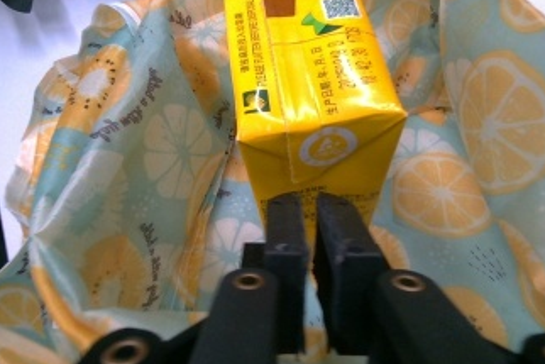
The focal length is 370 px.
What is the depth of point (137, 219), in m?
0.147
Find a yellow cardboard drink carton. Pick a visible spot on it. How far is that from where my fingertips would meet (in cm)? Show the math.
Where the fingertips would meet: at (299, 216), depth ≈ 11.2 cm
Yellow cardboard drink carton: at (319, 110), depth ≈ 8.6 cm
Ahead = object depth − fingertip depth = 8.6 − 11.2 = -2.6 cm
Right of the fingertips ≈ 0.3 cm
Down from the fingertips ≈ -2.6 cm
Distance = √(ahead² + right² + down²) = √((-2.6)² + 0.3² + (-2.6)²) = 3.7 cm
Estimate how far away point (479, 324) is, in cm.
15.5
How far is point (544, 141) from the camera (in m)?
0.118
